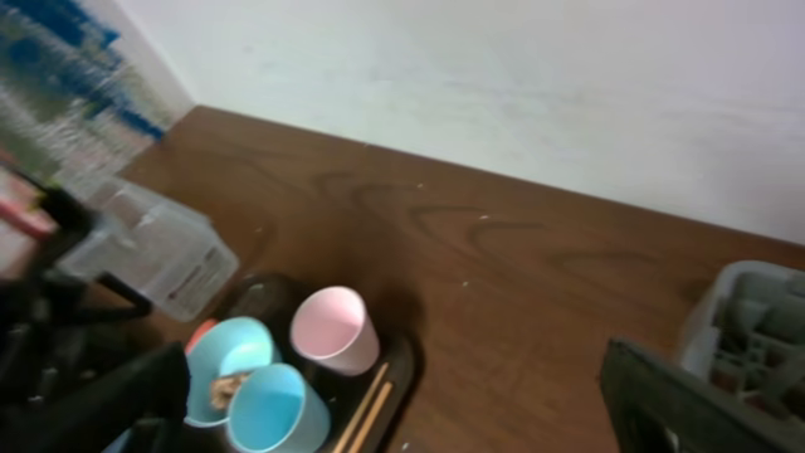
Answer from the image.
Q: Is the tool tip left of the pink cup at column 333, row 337? Answer yes or no.
A: No.
Q: Which way and how far, on each of its three axes, should the hand travel to reach the light-blue cup at column 278, row 409?
A: Left by 4.7 inches, then down by 10.3 inches, then forward by 8.6 inches.
Q: If the end effector travels 4.6 inches straight along where it's pointed, does it stop short of the pink cup at column 333, row 337? Answer yes or no.
A: Yes.
